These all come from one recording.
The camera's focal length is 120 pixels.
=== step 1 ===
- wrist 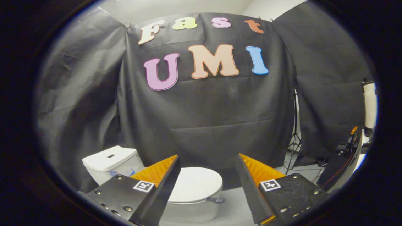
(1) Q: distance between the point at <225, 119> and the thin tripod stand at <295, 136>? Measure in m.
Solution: 0.768
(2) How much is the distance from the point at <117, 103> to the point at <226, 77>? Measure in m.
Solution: 0.888
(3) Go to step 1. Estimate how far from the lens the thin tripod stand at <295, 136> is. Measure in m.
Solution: 0.839
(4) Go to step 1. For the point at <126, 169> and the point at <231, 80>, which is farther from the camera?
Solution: point at <231, 80>
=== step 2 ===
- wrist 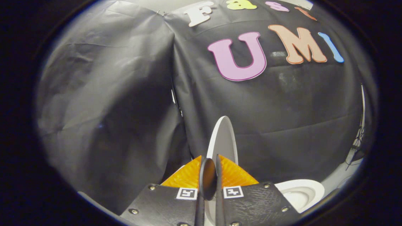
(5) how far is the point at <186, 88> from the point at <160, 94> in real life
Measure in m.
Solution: 0.153
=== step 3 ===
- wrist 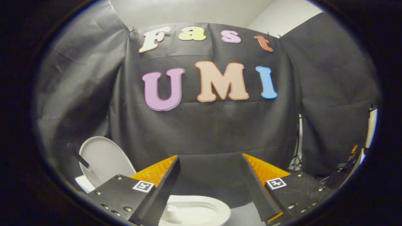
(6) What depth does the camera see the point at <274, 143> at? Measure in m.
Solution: 0.702
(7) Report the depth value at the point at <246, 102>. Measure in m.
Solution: 0.750
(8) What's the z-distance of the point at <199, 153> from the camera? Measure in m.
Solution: 0.703
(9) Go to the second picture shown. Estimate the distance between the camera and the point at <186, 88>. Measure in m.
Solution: 0.600
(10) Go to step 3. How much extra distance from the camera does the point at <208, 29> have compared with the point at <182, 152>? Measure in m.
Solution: 0.138
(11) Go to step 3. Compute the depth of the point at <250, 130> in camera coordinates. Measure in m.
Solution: 0.723
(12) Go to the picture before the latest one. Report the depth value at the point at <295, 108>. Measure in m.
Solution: 0.475
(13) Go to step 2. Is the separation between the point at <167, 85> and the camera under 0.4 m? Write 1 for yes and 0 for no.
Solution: 0
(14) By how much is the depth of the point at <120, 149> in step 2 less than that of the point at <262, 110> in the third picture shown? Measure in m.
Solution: 0.443
